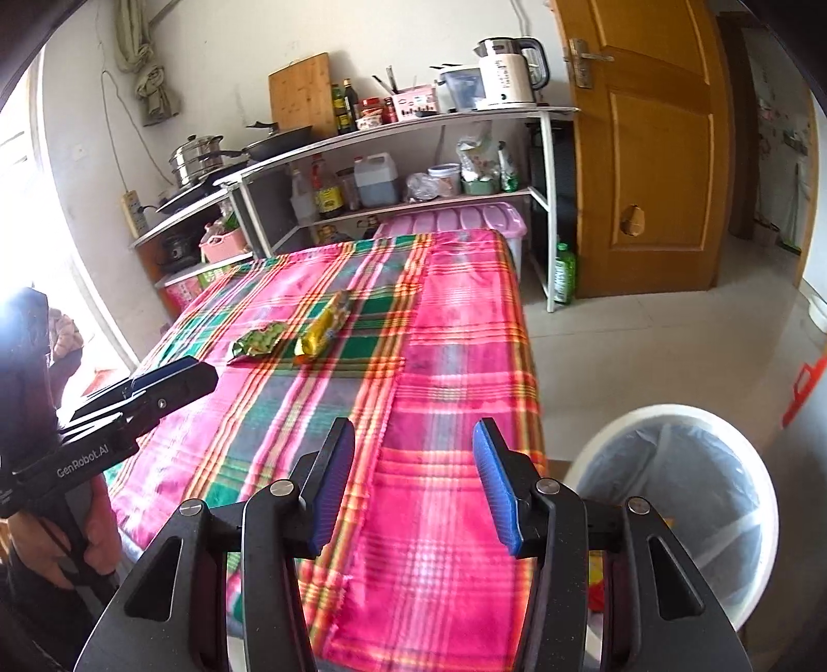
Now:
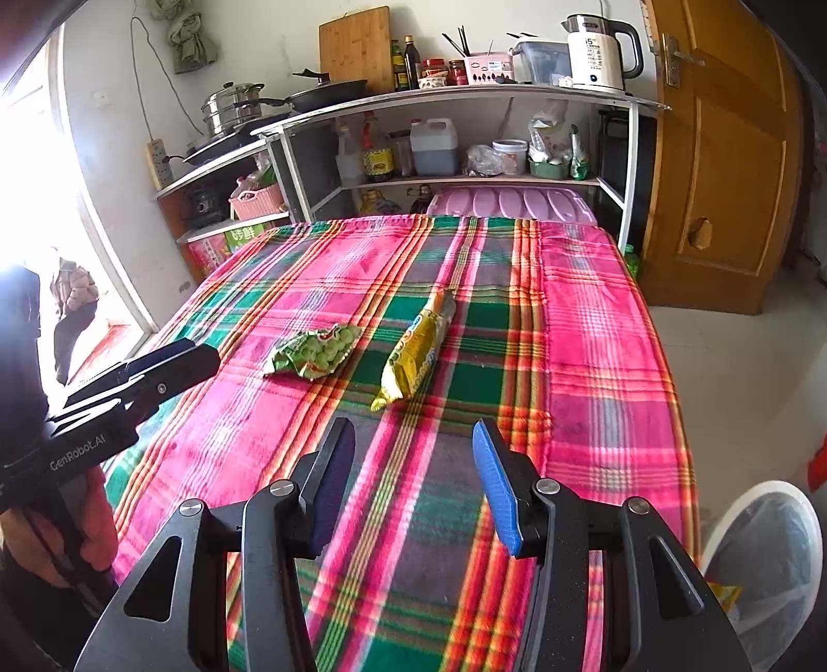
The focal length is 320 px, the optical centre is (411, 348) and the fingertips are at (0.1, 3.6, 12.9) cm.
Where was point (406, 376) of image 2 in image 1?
[310, 345]
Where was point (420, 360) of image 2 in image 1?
[320, 334]
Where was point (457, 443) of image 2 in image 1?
[340, 382]
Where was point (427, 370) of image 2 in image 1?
[326, 342]
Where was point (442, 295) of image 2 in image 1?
[343, 296]
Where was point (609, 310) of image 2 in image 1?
[472, 288]
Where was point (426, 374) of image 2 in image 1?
[326, 345]
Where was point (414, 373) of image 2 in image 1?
[315, 343]
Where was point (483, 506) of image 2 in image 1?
[351, 417]
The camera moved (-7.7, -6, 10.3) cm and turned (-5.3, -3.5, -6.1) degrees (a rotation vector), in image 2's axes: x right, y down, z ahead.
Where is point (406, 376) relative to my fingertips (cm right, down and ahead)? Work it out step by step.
Match in image 1: (310, 345)
Lens distortion: too large to triangulate
Depth by eye ≈ 20.8 cm
Right of the camera = (x - centre x) * depth / focal length = (406 - 411) * 20.8 / 320 = -0.3 cm
Down from the camera = (y - centre y) * depth / focal length = (376 - 348) * 20.8 / 320 = 1.8 cm
From the fingertips = (right, down, depth) - fingertips = (-0.3, 1.8, 20.8) - (0.1, 3.6, 12.9) = (-0.4, -1.8, 7.9) cm
Between the fingers? no
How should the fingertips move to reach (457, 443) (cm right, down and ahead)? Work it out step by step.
Match in image 1: (340, 382)
Lens distortion: small
With the camera's turn undone = (340, 382) rotated by (5.3, 3.5, 6.1) degrees = (359, 346)
Shift in x = 359 - 457 = -98 px
Pixels from centre = 359 - 411 = -52 px
Depth = (focal length * move right - pixels from centre * move ahead) / shift = (320 * (-7.7) - (-52) * 10.3) / (-98) = (-2464 - (-535.6)) / (-98) = -1928.4 / (-98) = 19.7 cm
Right of the camera ≈ 3.0 cm
Down from the camera ≈ 6.0 cm
From the fingertips = (right, down, depth) - fingertips = (3.0, 6.0, 19.7) - (0.1, 3.6, 12.9) = (2.9, 2.4, 6.8) cm
Between the fingers? no
